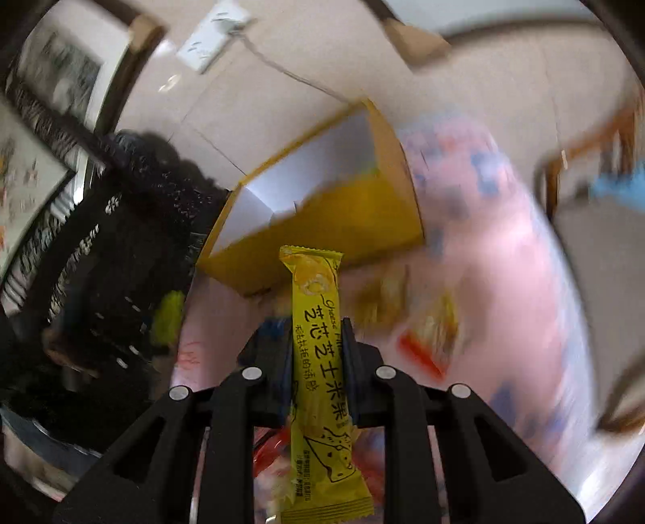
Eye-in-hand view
Looking at this photo, what's the depth of the long yellow snack bar wrapper at (322, 362)? In cm, please.
Approx. 9.4 centimeters
closer to camera: the surface at (261, 231) or the surface at (385, 90)?
The surface at (261, 231)
How much distance separates the camera from the surface at (379, 276)? In cm, please.
Approx. 27.1 centimeters
Could you tell me how far apart the long yellow snack bar wrapper at (322, 362) and the surface at (385, 90) really are? In cm, please.
Approx. 50.3 centimeters
How distant is the surface at (217, 234) from the surface at (261, 231)? In cm, please.
Approx. 18.2 centimeters
Looking at this photo, is the surface at (462, 224) or the surface at (217, 234) farther from where the picture was taken?
The surface at (217, 234)
